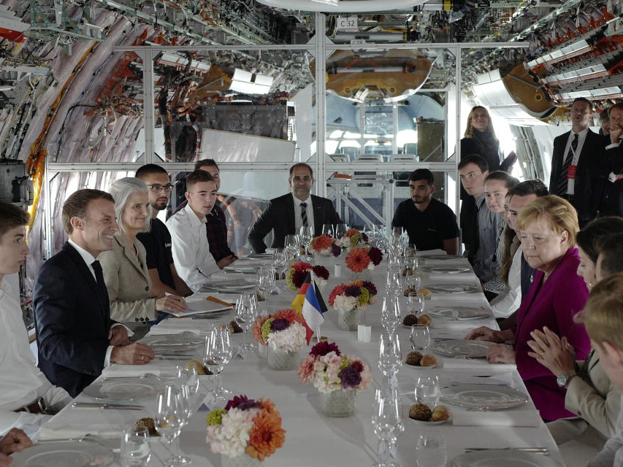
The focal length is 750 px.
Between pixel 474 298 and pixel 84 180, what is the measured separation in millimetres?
5627

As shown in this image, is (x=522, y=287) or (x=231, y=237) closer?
(x=522, y=287)

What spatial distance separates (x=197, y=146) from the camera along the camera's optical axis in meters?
7.97

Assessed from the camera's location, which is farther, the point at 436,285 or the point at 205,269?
the point at 205,269

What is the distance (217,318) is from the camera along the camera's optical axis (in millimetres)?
3622

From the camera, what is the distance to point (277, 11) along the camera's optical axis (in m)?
9.50

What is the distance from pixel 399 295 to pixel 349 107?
3.71 metres

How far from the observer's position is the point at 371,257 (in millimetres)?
4627

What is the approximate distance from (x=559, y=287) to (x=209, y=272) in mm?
3189

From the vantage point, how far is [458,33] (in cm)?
1031

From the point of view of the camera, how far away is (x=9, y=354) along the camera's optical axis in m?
2.85

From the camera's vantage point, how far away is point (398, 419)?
194 centimetres

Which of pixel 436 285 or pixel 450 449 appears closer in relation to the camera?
pixel 450 449

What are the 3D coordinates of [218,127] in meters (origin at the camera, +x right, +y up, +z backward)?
(-0.99, 1.13, -7.96)

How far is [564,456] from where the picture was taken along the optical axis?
2674 millimetres

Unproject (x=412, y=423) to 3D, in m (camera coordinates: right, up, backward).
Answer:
(0.30, -0.57, -2.23)

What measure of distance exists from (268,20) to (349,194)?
3.63m

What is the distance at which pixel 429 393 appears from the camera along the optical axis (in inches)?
88.1

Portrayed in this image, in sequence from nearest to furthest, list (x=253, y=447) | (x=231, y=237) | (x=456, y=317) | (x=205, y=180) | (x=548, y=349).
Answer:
(x=253, y=447) → (x=548, y=349) → (x=456, y=317) → (x=205, y=180) → (x=231, y=237)

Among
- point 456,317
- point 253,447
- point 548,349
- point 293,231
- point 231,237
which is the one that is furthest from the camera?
point 231,237

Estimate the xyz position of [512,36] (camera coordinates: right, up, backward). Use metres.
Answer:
(2.56, 2.51, -9.55)

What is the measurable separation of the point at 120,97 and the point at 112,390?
626cm

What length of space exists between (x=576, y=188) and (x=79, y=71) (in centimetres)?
523
